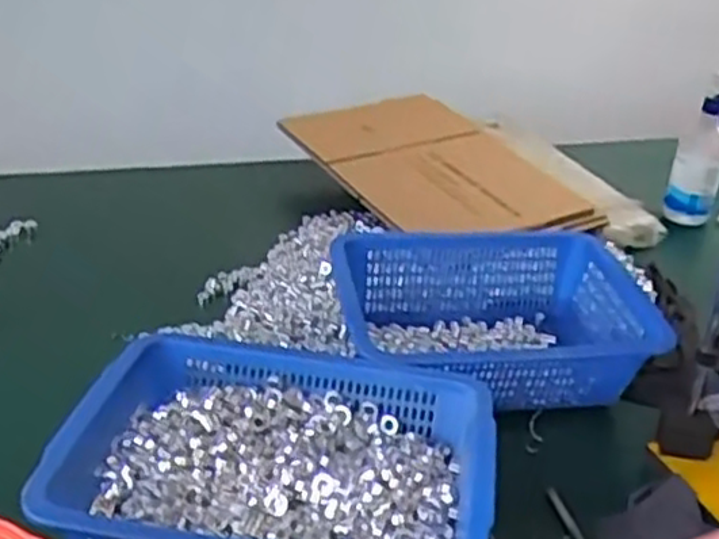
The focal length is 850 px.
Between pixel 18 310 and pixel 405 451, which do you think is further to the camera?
pixel 18 310

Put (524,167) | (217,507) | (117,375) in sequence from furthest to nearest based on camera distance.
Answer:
(524,167), (117,375), (217,507)

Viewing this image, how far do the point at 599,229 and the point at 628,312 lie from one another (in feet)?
0.91

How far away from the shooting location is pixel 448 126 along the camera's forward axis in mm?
1305

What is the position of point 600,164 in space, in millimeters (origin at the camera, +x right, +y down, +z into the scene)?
(393, -171, 1386)

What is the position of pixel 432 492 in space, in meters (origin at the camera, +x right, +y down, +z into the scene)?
(0.054, 0.164, 0.628)

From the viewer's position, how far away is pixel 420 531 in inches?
23.05

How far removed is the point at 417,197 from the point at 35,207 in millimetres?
503

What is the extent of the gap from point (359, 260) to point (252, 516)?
38.0 centimetres

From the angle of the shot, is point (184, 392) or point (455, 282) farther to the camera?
point (455, 282)

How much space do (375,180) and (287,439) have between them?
56.7 centimetres

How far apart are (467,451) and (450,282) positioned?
1.015 feet

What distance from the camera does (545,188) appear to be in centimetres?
115.9

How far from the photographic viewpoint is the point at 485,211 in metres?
1.12

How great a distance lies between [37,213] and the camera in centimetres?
110.0

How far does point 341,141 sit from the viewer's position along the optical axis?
1.32m

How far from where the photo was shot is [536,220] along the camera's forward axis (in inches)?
44.67

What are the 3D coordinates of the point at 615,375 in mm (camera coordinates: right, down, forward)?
(241, 100, 799)

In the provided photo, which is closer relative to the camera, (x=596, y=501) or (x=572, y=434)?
(x=596, y=501)

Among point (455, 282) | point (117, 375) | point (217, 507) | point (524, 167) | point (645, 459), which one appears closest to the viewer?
point (217, 507)

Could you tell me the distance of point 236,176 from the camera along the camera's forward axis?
133.5cm

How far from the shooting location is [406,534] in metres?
0.58

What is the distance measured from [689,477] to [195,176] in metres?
0.85
